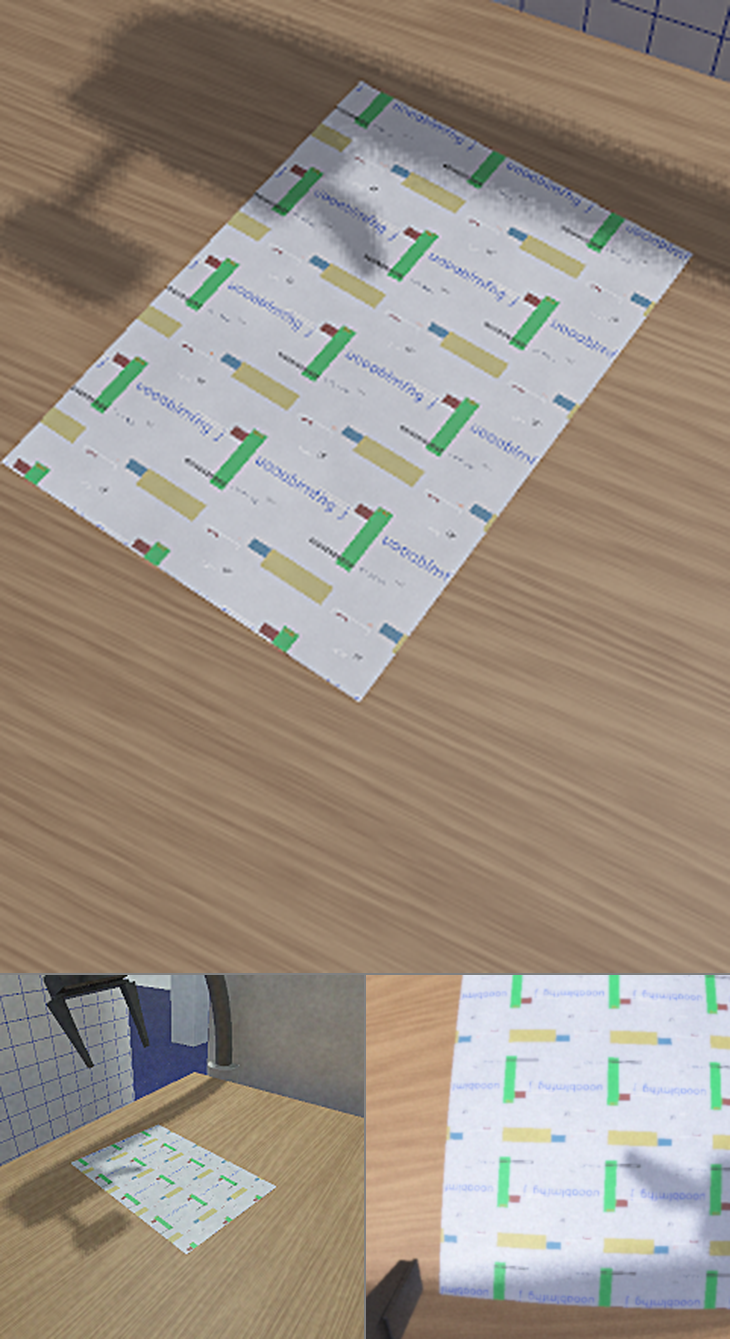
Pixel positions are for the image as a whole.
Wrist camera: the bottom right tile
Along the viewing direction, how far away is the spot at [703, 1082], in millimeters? about 314 mm
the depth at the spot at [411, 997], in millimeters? about 347 mm
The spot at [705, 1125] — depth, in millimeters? about 310 mm
